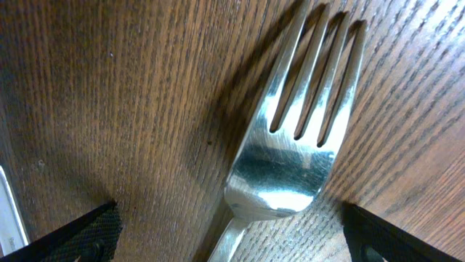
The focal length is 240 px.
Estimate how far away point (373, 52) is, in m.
0.065
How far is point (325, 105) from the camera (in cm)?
6.2
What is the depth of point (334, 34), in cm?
6.2
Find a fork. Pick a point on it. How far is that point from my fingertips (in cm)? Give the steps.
Where the fingertips would meet: pixel (229, 216), depth ≈ 9.5 cm
Fork: pixel (283, 162), depth ≈ 6.4 cm
Ahead = object depth − fingertip depth = 6.4 − 9.5 = -3.1 cm
Right of the fingertips ≈ 1.5 cm
Down from the fingertips ≈ -2.6 cm
Total distance = √(ahead² + right² + down²) = √((-3.1)² + 1.5² + (-2.6)²) = 4.3 cm
